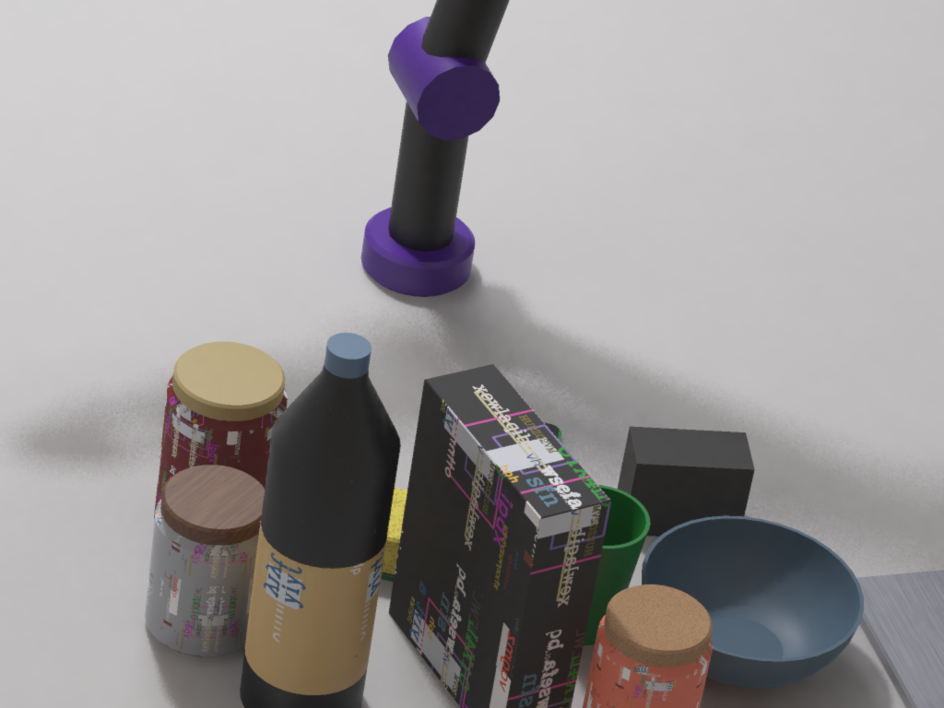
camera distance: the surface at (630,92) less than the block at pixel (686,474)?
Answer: No
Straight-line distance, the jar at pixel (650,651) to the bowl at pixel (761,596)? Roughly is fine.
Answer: The 3D distance between the jar at pixel (650,651) and the bowl at pixel (761,596) comes to 1 foot.
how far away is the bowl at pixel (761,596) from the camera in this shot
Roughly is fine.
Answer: The range from the camera to the bowl at pixel (761,596) is 9 feet.
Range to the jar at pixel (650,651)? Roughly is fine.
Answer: The estimated depth of the jar at pixel (650,651) from the camera is 8 feet.
